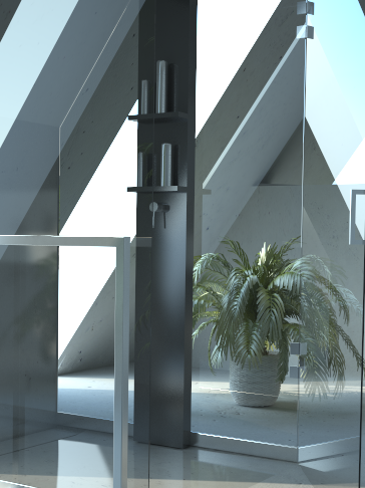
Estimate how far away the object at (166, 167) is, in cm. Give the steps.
Opposite edges: (166, 143), (166, 186)
True span ≈ 17.8 cm
Span in the image = 186 - 143 = 43 px
Focal length ≈ 890 px
Distance = focal length × true span / span in the image = 890 × 17.8 / 43 = 368.4 cm
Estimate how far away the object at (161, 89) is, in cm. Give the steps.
Opposite edges: (162, 59), (161, 113)
True span ≈ 21.8 cm
Span in the image = √((162 - 161)² + (113 - 59)²) = 54 px
Distance = focal length × true span / span in the image = 890 × 21.8 / 54 = 359.3 cm
